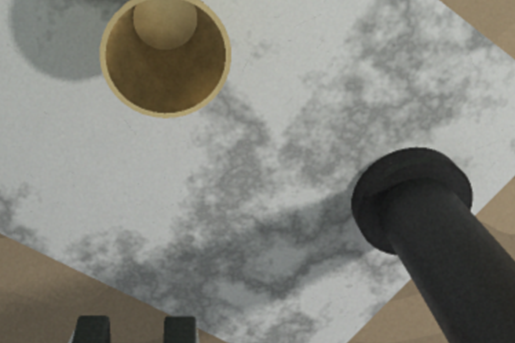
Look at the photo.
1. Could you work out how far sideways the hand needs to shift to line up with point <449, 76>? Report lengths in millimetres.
right by 201 mm
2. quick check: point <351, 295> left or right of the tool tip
right
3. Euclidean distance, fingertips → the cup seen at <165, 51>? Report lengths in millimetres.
about 277 mm
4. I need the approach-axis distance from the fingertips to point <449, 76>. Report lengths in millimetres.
about 292 mm
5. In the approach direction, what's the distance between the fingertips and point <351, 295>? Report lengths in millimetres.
about 290 mm
